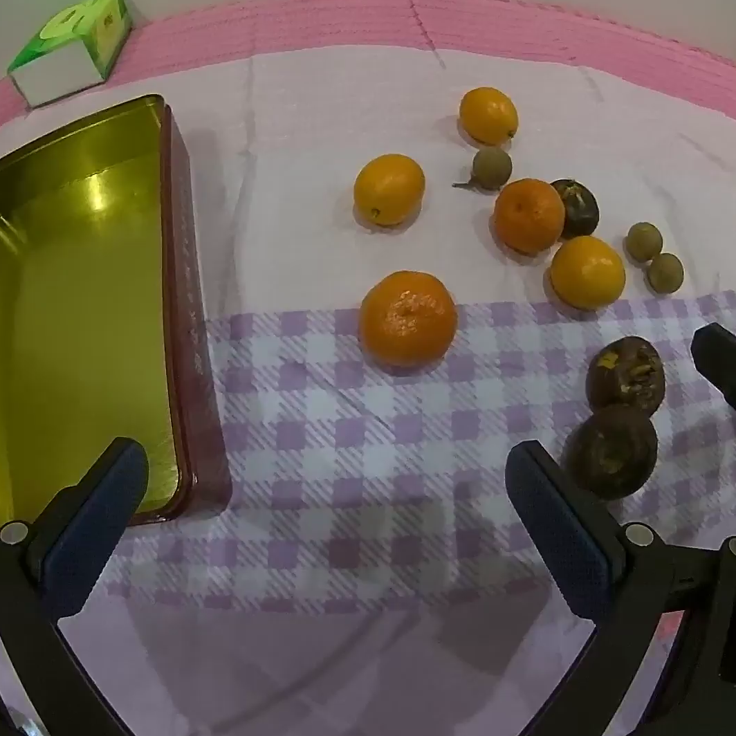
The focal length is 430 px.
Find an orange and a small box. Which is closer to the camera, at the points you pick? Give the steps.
Orange: pixel (409, 315), depth ≈ 16.7 cm
Small box: pixel (75, 50), depth ≈ 28.4 cm
Depths: 16.7 < 28.4
Answer: orange
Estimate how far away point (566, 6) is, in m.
0.346
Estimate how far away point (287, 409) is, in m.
0.185
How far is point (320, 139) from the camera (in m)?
0.255
